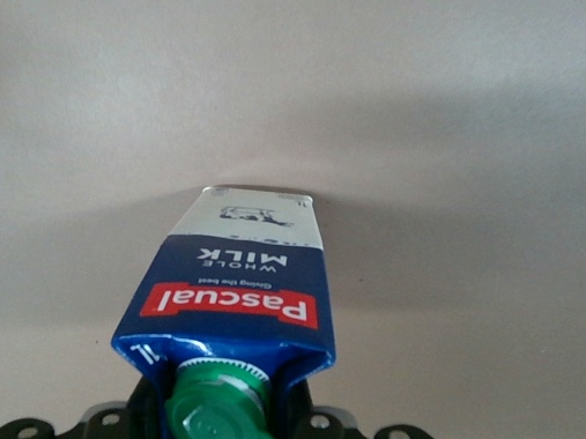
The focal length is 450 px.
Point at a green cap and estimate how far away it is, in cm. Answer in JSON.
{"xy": [219, 400], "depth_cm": 12.2}
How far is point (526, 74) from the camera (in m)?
0.294
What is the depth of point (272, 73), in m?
0.302
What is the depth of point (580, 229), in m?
0.319
